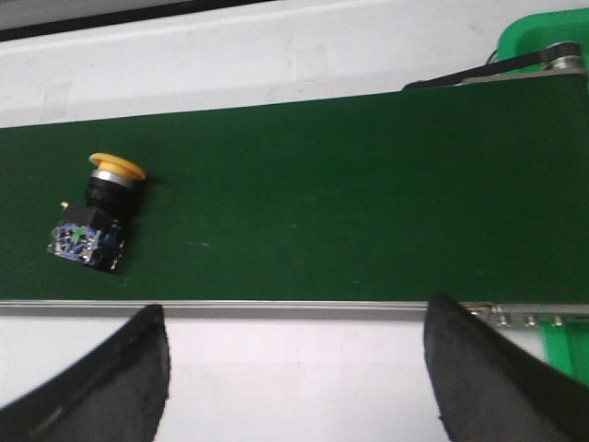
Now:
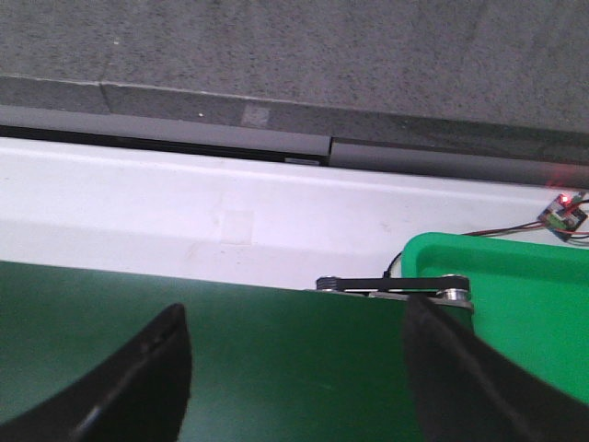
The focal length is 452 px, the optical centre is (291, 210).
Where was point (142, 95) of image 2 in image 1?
out of view
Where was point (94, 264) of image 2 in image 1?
hidden
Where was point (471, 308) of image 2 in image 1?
[585, 73]
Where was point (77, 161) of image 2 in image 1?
[149, 35]
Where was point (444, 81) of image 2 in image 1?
out of view
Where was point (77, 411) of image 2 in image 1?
on the gripper
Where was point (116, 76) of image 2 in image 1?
out of view
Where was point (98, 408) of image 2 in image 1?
on the gripper
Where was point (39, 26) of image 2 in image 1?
out of view
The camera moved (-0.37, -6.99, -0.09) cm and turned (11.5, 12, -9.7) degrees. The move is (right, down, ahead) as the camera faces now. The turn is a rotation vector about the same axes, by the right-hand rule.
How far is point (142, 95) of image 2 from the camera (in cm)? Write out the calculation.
Match in image 1: out of view, so can't triangulate
Depth by eye ≈ 42.2 cm
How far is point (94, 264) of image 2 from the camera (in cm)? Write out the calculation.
Match in image 1: hidden, so can't triangulate
Depth by eye ≈ 41.4 cm
